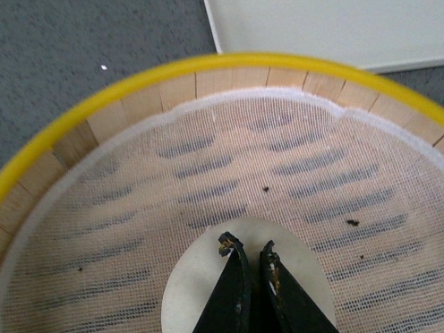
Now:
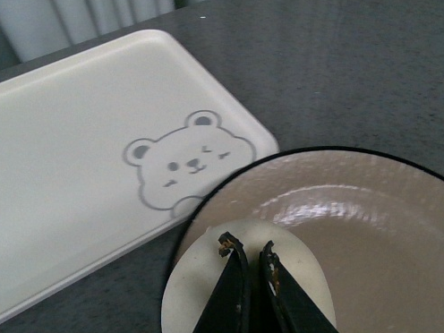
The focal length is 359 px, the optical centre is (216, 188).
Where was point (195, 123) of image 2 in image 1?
out of view
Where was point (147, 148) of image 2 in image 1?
out of view
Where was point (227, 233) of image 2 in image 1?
on the gripper
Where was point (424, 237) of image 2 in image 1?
out of view
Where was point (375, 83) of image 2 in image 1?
out of view
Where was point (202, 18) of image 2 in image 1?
out of view
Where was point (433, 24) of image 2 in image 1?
out of view
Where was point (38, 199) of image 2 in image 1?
out of view
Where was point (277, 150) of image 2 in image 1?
out of view
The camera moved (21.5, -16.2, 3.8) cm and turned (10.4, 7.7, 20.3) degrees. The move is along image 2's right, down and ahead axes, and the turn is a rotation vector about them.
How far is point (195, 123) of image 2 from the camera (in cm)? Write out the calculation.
Same point in image 1: out of view, so can't triangulate
Estimated depth ≈ 35.9 cm
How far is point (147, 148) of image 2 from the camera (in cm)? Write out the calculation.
Same point in image 1: out of view, so can't triangulate
Estimated depth ≈ 34.1 cm
